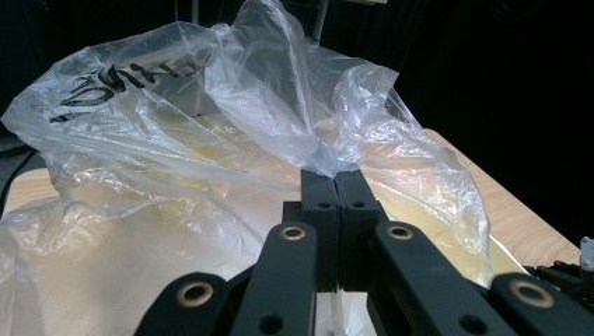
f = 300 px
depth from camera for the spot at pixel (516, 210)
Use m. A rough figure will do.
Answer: 0.57 meters
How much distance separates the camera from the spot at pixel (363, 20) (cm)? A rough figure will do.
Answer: 215 centimeters
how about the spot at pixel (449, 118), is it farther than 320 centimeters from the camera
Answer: Nope
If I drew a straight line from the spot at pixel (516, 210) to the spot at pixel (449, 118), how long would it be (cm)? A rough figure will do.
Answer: 100 centimeters
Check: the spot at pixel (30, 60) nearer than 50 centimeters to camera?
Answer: Nope
